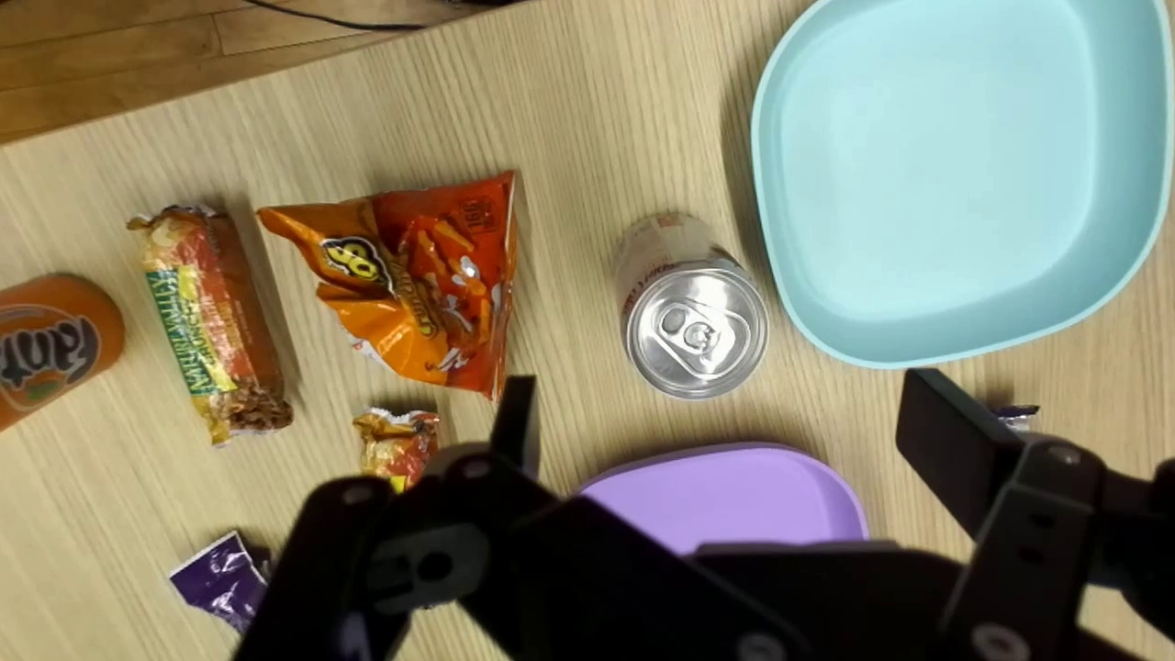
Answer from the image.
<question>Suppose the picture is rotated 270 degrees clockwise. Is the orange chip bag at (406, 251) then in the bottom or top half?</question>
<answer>Bottom.</answer>
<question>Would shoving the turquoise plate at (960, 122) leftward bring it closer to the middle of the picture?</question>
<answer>Yes.</answer>
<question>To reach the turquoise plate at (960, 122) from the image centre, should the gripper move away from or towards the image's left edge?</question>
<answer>Away from.</answer>
